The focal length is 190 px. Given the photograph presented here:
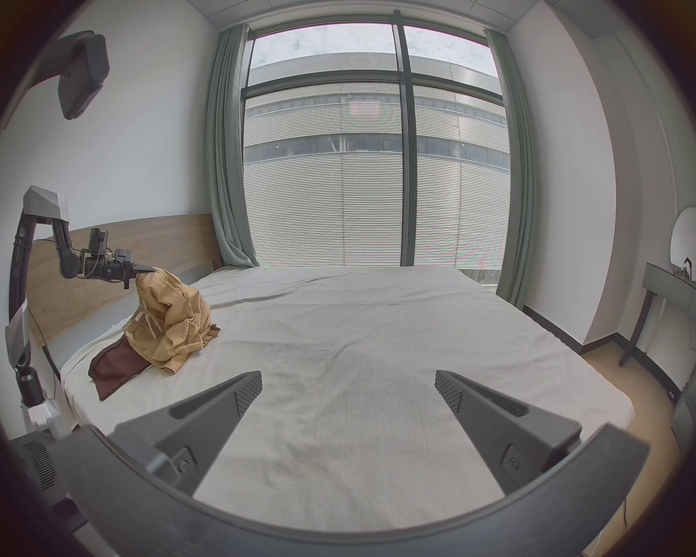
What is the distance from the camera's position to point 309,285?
41.24 inches

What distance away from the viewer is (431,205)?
1338mm

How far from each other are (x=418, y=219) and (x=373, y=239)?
0.392m

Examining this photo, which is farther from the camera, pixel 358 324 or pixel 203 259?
pixel 203 259

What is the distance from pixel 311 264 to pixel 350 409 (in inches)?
51.95

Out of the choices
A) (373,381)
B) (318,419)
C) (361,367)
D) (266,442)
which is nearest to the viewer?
(266,442)

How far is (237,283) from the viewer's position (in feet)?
3.615

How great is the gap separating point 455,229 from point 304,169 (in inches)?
51.18

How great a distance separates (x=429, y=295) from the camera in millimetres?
870

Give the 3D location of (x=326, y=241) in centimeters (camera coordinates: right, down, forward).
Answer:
(-17.5, -30.3, 150.8)

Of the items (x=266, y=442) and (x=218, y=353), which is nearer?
(x=266, y=442)

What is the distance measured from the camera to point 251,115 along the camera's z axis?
1206 millimetres

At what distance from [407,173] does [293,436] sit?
1585 millimetres

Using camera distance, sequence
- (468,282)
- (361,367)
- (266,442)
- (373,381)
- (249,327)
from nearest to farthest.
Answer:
(266,442) < (373,381) < (361,367) < (249,327) < (468,282)

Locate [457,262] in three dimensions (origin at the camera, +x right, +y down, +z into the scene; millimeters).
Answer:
(925, -135, 1446)

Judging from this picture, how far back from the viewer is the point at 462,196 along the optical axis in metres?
1.294

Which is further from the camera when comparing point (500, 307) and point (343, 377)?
point (500, 307)

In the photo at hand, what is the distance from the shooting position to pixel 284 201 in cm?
141.3

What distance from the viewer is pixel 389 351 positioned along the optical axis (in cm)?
50.6

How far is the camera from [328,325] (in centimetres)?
65.0

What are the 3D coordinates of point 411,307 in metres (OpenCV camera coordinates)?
(0.267, 0.121, 0.760)

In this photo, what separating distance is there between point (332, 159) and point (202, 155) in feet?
3.722

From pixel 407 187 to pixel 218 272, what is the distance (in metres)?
1.600
